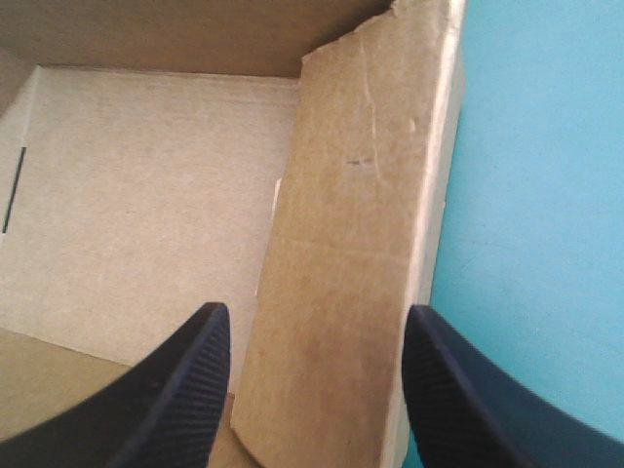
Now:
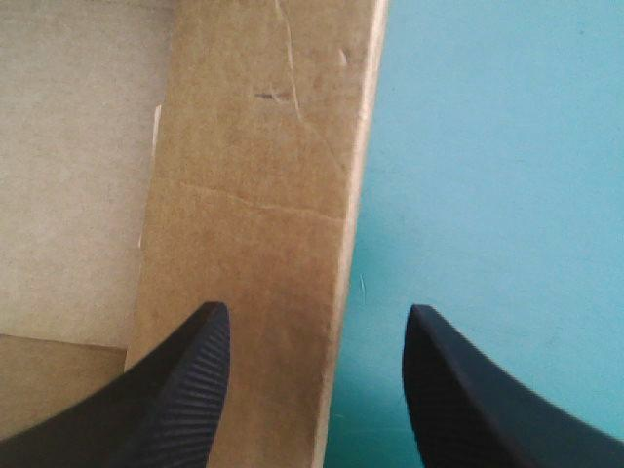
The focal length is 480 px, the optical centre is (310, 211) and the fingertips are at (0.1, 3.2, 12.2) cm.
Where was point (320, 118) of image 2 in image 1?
[393, 176]
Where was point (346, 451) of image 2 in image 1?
out of view
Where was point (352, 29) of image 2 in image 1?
[420, 102]
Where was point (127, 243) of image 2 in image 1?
[247, 297]
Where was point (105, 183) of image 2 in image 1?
[235, 246]
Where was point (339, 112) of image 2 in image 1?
[408, 169]
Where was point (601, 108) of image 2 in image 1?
out of view
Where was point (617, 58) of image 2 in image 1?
out of view
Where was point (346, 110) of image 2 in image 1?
[414, 167]
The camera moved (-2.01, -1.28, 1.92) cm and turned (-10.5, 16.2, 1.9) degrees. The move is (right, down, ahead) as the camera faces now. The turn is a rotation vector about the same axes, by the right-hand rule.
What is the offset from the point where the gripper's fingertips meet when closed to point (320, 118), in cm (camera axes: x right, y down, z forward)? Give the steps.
Same point in image 1: (393, 176)
Lens distortion: small
Corrected for the turn = (393, 176) rotated by (10.5, -16.2, -1.9) degrees = (254, 85)
Shift in x = 254 - 320 = -66 px
Pixels from centre = 254 - 310 = -56 px
Depth = (focal length * move right - pixels from centre * move ahead) / shift = (480 * (-2.01) - (-56) * 1.92) / (-66) = (-964.8 - (-107.52)) / (-66) = -857.28 / (-66) = 13.0 cm
Right of the camera = (x - centre x) * depth / focal length = (320 - 310) * 13.0 / 480 = 0.3 cm
Down from the camera = (y - centre y) * depth / focal length = (118 - 211) * 13.0 / 480 = -2.5 cm
Offset = (right, down, depth) - fingertips = (0.3, -2.5, 13.0) - (0.1, 3.2, 12.2) = (0.2, -5.7, 0.8) cm
Between the fingers? no
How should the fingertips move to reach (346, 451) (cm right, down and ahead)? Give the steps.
Same point in image 1: out of view, so can't triangulate
Estimated depth ≈ 24.1 cm
Right of the camera ≈ 1.8 cm
Down from the camera ≈ 11.9 cm
Offset = (right, down, depth) - fingertips = (1.8, 11.9, 24.1) - (0.1, 3.2, 12.2) = (1.7, 8.7, 11.9) cm
Between the fingers? no
